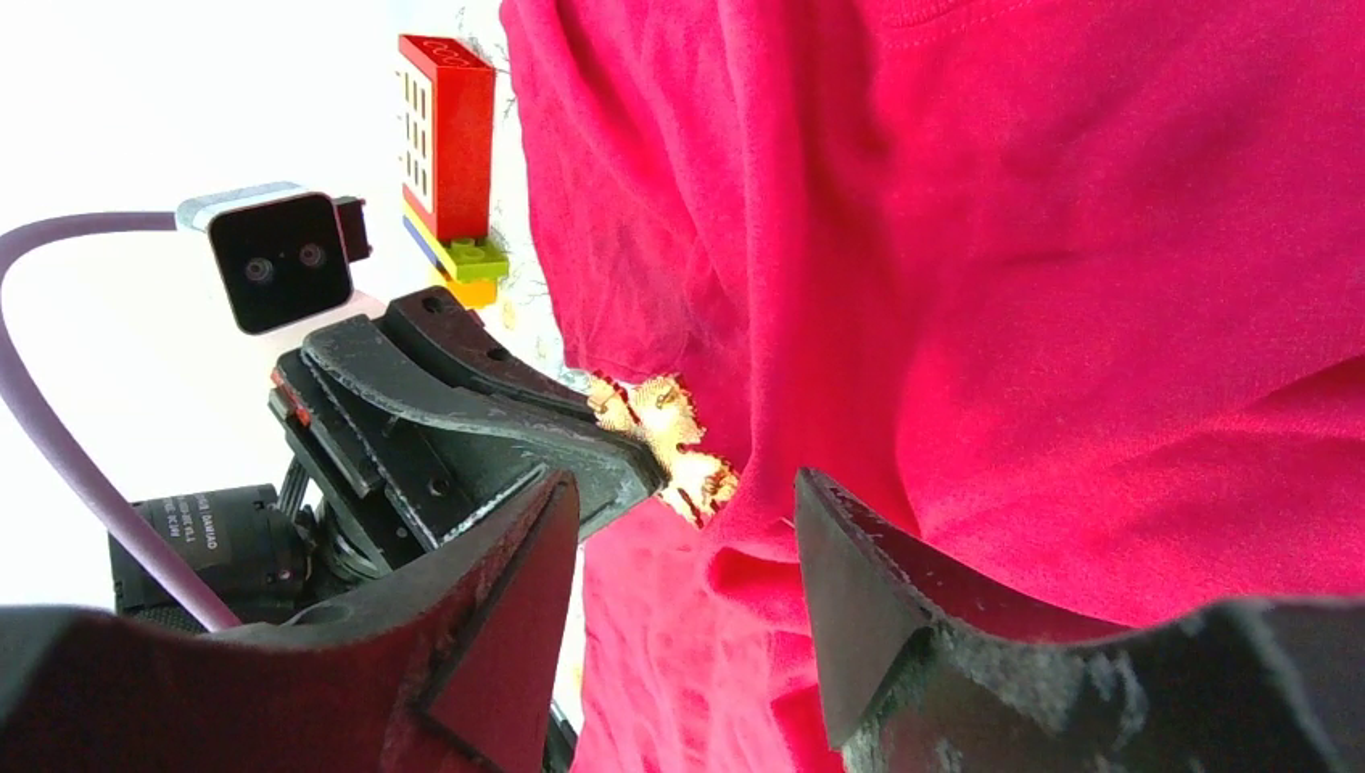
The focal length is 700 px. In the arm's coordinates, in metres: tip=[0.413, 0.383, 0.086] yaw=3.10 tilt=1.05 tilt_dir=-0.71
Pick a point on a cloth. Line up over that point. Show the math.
Cloth: at (964, 224)
Spot straight below the gripper: (783, 449)
Error right in the picture ~ 0.011 m
Error up in the picture ~ 0.050 m
Picture right, in the arm's axes = (cos(yaw), sin(yaw)) = (cos(3.10), sin(3.10)) = (-0.999, 0.042)
Picture up, in the arm's axes = (-sin(yaw), cos(yaw)) = (-0.042, -0.999)
Move = error right * picture right + error up * picture up = 0.011 * (-0.999, 0.042) + 0.050 * (-0.042, -0.999) = (-0.013, -0.049) m
Goal = tip + move = (0.413, 0.383) + (-0.013, -0.049) = (0.400, 0.334) m
Distance to move = sqrt((-0.013)**2 + (-0.049)**2) = 0.051 m
Lined up already (within 0.02 m)? 0.051 >= 0.02, so no
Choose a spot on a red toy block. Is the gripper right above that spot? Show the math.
Red toy block: at (448, 79)
Spot straight below the gripper: (783, 449)
Error right in the picture ~ -0.276 m
Error up in the picture ~ 0.112 m
Picture right, in the arm's axes = (cos(yaw), sin(yaw)) = (cos(3.10), sin(3.10)) = (-0.999, 0.042)
Picture up, in the arm's axes = (-sin(yaw), cos(yaw)) = (-0.042, -0.999)
Move = error right * picture right + error up * picture up = -0.276 * (-0.999, 0.042) + 0.112 * (-0.042, -0.999) = (0.271, -0.123) m
Goal = tip + move = (0.413, 0.383) + (0.271, -0.123) = (0.684, 0.260) m
Distance to move = sqrt(0.271**2 + (-0.123)**2) = 0.298 m
Lined up (within 0.02 m)? 0.298 >= 0.02, so no
